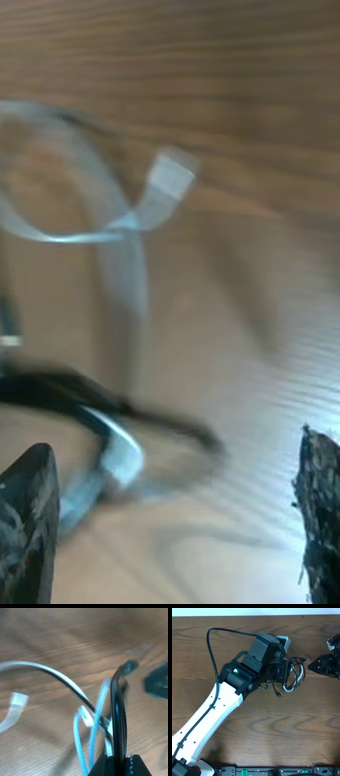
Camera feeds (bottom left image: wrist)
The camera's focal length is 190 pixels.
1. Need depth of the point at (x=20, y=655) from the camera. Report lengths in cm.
35.8 centimeters
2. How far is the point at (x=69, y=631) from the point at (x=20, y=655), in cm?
10.5 centimeters
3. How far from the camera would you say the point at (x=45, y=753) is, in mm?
331 millimeters
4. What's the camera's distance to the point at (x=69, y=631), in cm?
39.6 centimeters
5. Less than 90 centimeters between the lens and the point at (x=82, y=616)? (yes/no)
yes
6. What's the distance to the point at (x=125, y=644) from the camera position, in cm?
42.8 centimeters
